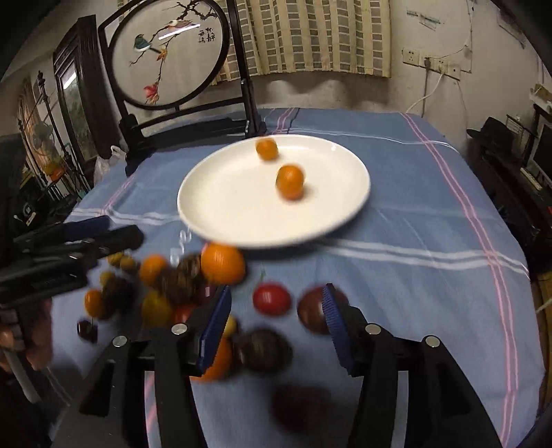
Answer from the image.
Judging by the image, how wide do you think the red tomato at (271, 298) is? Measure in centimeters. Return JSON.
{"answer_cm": 3.2}
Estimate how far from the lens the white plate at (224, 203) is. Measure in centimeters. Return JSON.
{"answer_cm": 28.1}
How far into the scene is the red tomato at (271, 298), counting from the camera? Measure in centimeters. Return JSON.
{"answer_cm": 16.3}
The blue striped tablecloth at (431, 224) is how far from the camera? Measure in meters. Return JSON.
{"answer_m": 0.213}
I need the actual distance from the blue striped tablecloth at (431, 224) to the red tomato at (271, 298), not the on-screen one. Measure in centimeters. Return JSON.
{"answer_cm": 21.2}
